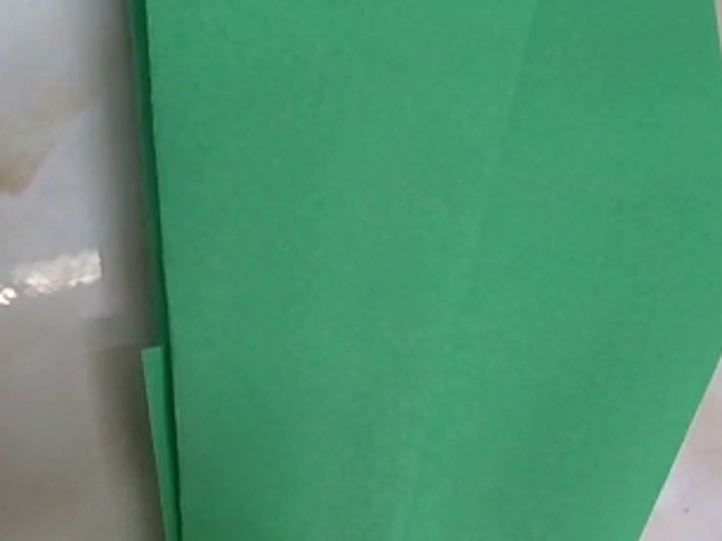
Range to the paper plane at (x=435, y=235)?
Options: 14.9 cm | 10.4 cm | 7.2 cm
10.4 cm
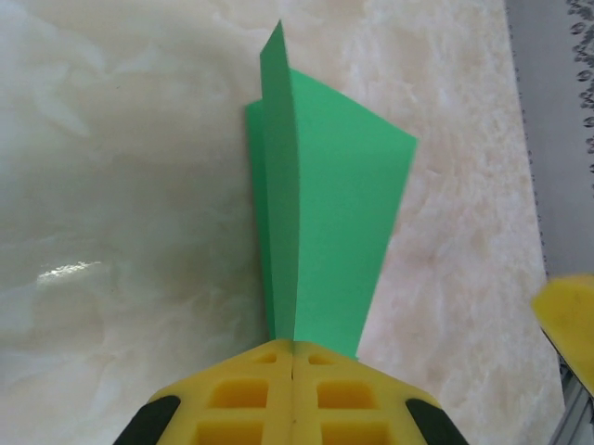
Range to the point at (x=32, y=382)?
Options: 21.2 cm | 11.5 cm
11.5 cm
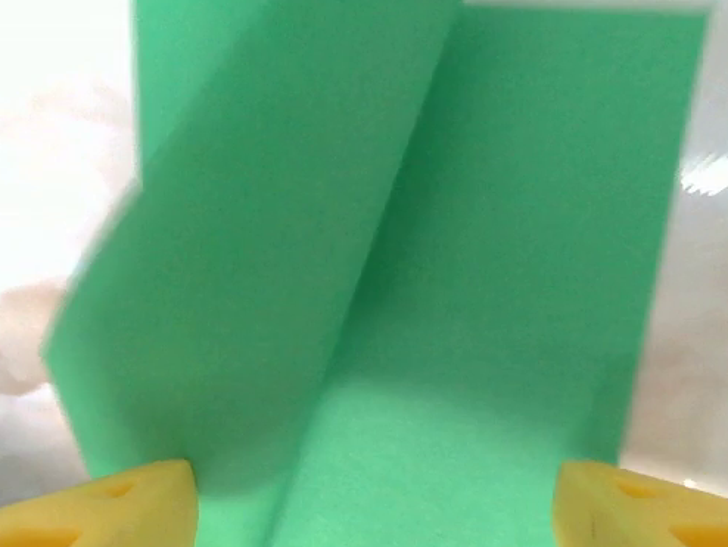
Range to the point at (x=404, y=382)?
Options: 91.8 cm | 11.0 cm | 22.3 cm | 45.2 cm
11.0 cm
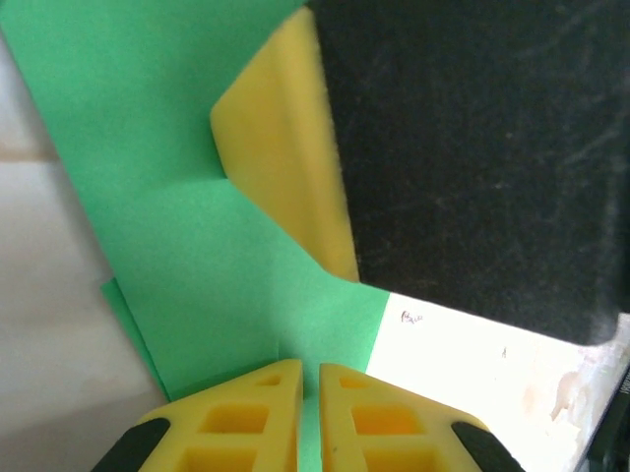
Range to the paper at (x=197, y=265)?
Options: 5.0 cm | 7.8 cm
7.8 cm
